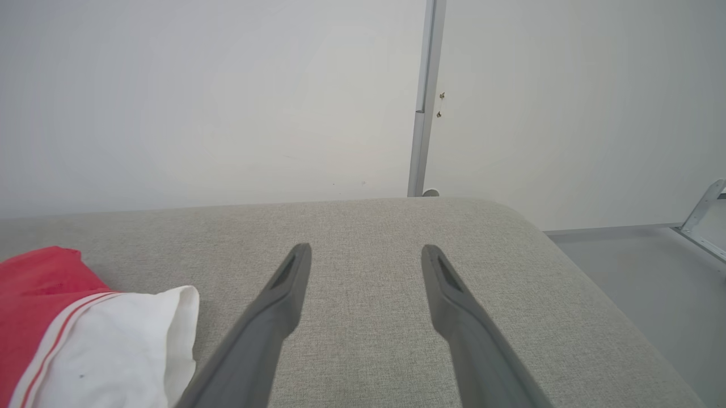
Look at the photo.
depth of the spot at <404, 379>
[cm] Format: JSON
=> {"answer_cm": 20}
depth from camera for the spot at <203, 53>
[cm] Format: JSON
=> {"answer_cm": 44}
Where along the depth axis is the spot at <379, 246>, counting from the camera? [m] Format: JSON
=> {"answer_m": 0.33}
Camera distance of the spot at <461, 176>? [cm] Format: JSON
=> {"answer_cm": 70}
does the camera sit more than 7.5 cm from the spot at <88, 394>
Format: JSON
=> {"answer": true}
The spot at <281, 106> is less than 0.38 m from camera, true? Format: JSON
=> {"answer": false}
